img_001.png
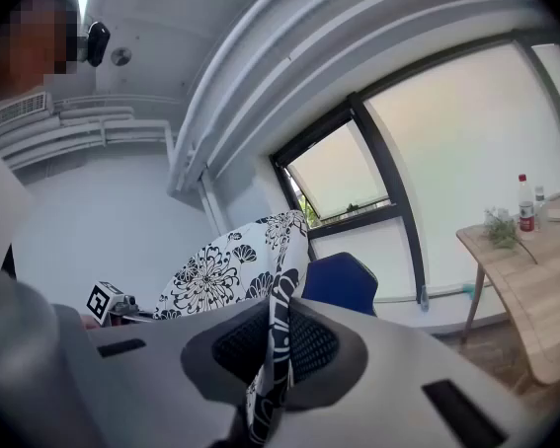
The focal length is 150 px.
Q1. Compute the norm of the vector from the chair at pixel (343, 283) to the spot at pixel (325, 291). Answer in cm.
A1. ~9.3cm

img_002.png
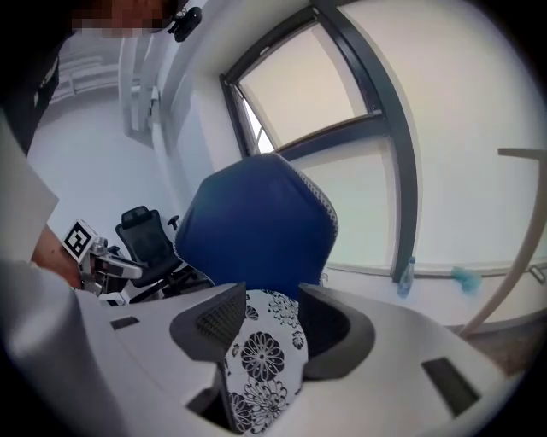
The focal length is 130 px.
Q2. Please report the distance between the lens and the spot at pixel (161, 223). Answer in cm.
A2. ~113.8cm

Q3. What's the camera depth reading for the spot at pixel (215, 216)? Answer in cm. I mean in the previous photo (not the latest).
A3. ~144.7cm

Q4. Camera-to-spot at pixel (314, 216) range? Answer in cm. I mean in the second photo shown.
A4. ~23.1cm

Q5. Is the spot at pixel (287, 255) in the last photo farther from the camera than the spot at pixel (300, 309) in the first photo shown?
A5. Yes

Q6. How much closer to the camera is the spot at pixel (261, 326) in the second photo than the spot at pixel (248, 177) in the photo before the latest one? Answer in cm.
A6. 92.4cm

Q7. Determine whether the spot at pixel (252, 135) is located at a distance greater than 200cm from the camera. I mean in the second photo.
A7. No

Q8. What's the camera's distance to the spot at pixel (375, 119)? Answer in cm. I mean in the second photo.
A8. ~37.7cm

